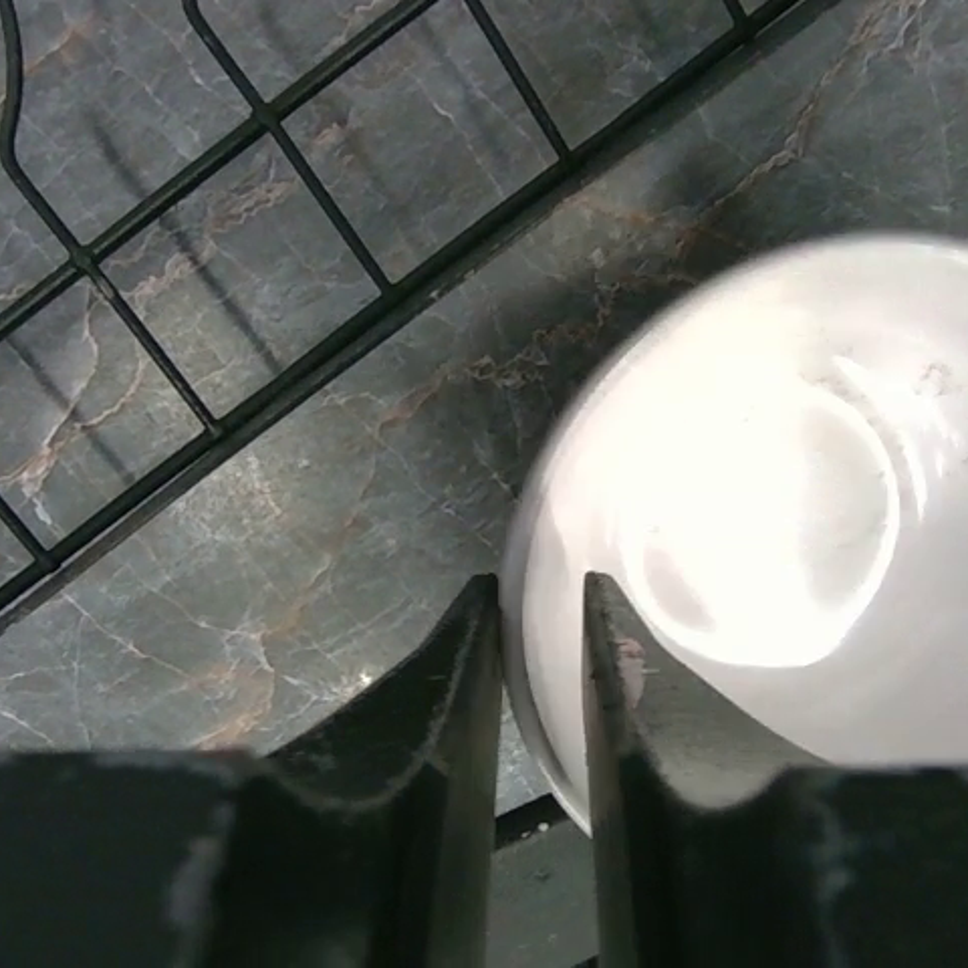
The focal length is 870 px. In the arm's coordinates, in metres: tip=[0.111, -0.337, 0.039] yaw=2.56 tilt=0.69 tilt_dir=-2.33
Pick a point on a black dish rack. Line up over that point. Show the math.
Black dish rack: at (422, 283)
Spot straight below the gripper: (540, 595)
Gap right in the picture ~ -0.018 m
Gap up in the picture ~ 0.053 m
Picture right, in the arm's axes = (cos(yaw), sin(yaw)) = (cos(2.56), sin(2.56)) = (-0.836, 0.549)
Picture up, in the arm's axes = (-sin(yaw), cos(yaw)) = (-0.549, -0.836)
Move = gap right * picture right + gap up * picture up = -0.018 * (-0.836, 0.549) + 0.053 * (-0.549, -0.836) = (-0.014, -0.054) m
New position = tip + move = (0.111, -0.337) + (-0.014, -0.054) = (0.097, -0.391) m
Length of the move = sqrt((-0.014)**2 + (-0.054)**2) = 0.056 m
Lined up before moving (within 0.02 m)? 0.056 >= 0.02, so no
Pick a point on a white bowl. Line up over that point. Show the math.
White bowl: at (862, 478)
Spot straight below the gripper: (540, 595)
Gap right in the picture ~ 0.063 m
Gap up in the picture ~ 0.016 m
Picture right, in the arm's axes = (cos(yaw), sin(yaw)) = (cos(2.56), sin(2.56)) = (-0.836, 0.549)
Picture up, in the arm's axes = (-sin(yaw), cos(yaw)) = (-0.549, -0.836)
Move = gap right * picture right + gap up * picture up = 0.063 * (-0.836, 0.549) + 0.016 * (-0.549, -0.836) = (-0.061, 0.021) m
New position = tip + move = (0.111, -0.337) + (-0.061, 0.021) = (0.050, -0.316) m
Length of the move = sqrt((-0.061)**2 + 0.021**2) = 0.065 m
Lined up before moving (within 0.02 m)? 0.065 >= 0.02, so no
